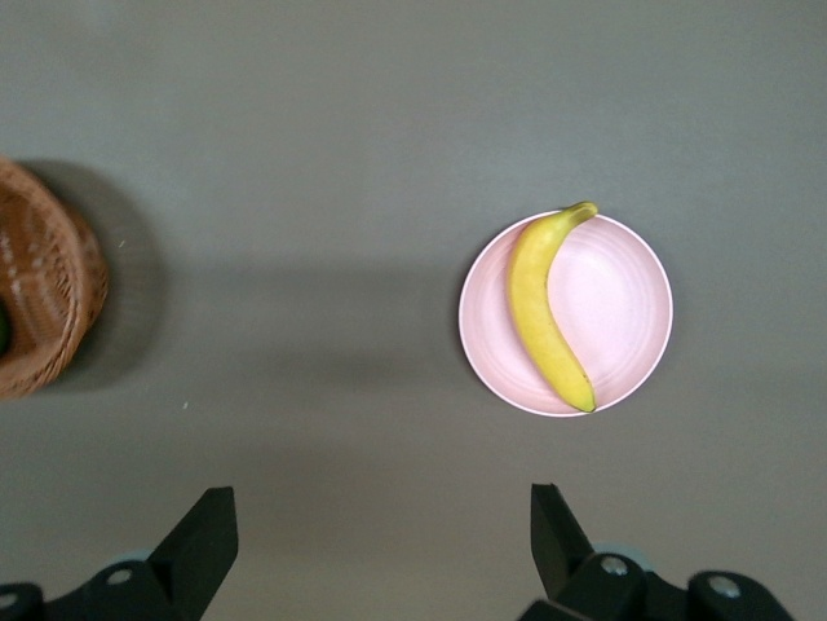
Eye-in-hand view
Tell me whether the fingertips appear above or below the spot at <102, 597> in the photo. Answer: above
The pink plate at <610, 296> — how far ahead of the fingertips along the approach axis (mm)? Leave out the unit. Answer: 323
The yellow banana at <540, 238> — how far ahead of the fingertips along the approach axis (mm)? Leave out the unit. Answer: 305
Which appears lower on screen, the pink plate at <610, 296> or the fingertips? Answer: the fingertips
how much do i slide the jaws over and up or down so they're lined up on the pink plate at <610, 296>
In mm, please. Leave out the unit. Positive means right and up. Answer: [+201, +38]
